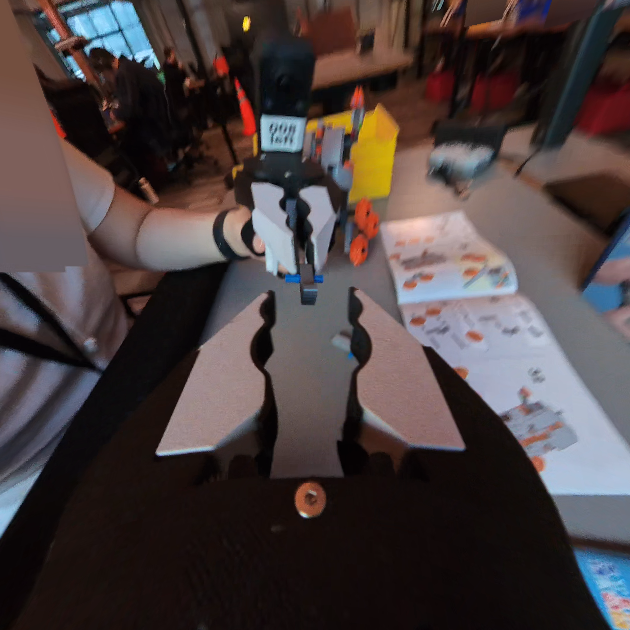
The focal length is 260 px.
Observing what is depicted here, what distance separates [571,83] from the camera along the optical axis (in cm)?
43.4

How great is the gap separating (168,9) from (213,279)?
6741 millimetres

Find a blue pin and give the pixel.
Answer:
[350, 356]

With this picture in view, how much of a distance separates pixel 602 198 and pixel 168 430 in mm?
571

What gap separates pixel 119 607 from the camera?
39mm

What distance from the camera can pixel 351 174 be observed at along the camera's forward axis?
34.7 centimetres

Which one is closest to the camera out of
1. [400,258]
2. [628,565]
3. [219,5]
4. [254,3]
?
[628,565]

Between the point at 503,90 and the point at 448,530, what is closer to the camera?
the point at 448,530

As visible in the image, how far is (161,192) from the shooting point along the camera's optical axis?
3.08 meters

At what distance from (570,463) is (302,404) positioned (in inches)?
7.80

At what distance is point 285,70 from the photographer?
0.20 meters

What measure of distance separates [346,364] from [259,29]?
5.16 metres

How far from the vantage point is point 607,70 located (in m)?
2.17

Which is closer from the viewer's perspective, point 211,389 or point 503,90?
point 211,389

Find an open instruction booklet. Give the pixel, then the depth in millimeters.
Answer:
[478, 324], 263 millimeters

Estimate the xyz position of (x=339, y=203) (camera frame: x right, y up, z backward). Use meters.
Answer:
(0.020, 0.091, -0.217)

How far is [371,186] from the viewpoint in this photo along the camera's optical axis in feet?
1.58

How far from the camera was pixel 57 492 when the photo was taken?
0.683 ft

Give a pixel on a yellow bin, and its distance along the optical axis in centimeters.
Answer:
[372,163], 45.0 centimeters

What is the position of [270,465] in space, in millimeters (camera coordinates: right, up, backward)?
(-36, -121, -214)
